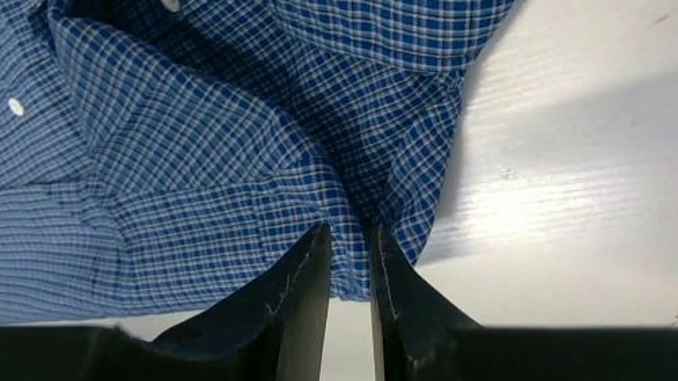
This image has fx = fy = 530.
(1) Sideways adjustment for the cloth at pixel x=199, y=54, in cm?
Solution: left by 7.9 centimetres
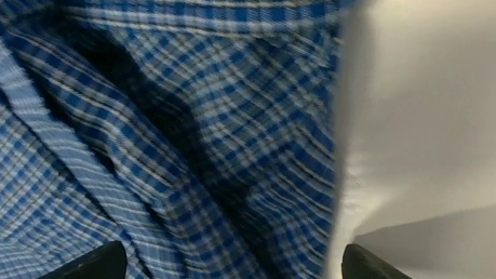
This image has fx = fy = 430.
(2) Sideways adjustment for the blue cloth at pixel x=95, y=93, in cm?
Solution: left by 4.0 centimetres
